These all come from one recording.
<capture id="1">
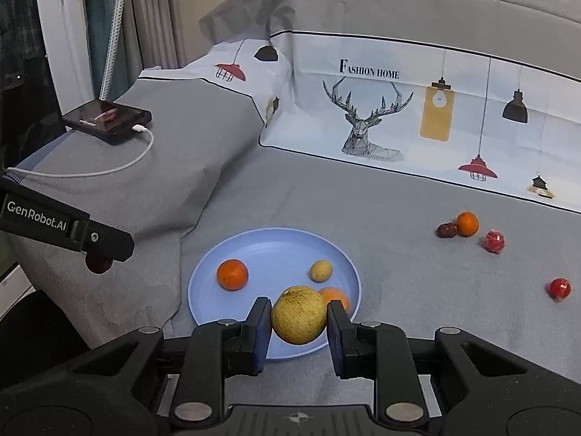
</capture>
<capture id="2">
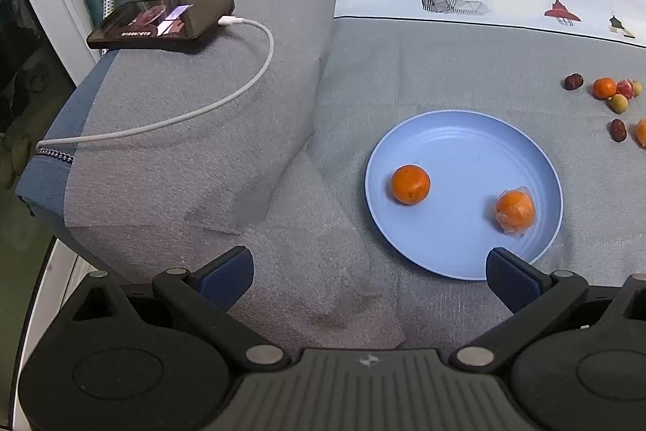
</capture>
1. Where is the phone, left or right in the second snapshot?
Left.
